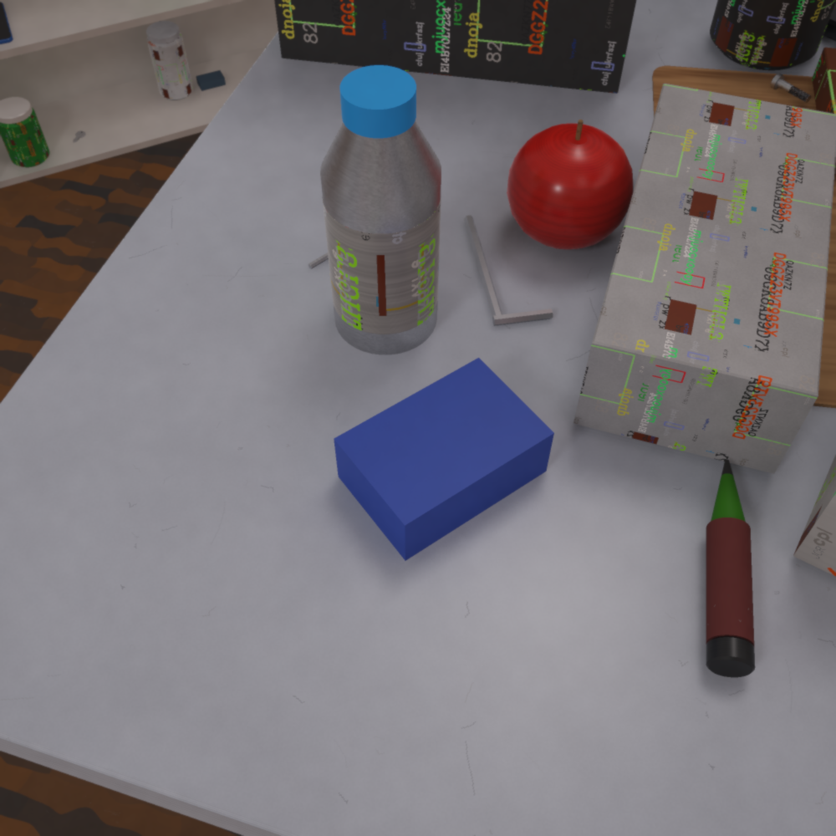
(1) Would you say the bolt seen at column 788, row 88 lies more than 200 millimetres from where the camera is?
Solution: yes
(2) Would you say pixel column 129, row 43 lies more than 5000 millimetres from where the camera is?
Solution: no
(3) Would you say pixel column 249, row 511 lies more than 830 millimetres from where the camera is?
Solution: no
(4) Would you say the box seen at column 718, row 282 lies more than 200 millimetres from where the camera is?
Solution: yes
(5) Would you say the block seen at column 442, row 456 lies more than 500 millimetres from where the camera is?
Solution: no
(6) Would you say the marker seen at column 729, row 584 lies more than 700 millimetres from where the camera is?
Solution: no
